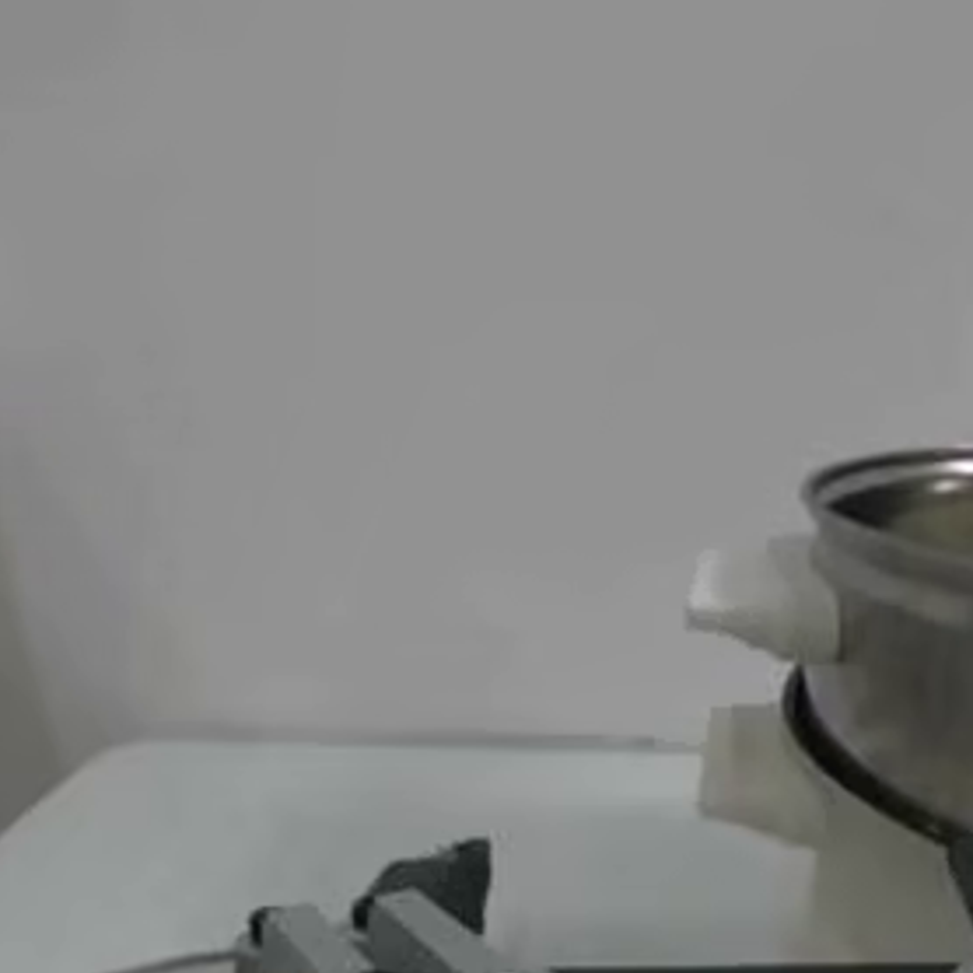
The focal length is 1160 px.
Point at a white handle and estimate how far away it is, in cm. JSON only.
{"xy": [761, 596], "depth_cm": 34.2}
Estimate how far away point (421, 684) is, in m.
0.74
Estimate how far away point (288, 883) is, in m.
0.57
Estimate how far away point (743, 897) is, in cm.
56.3
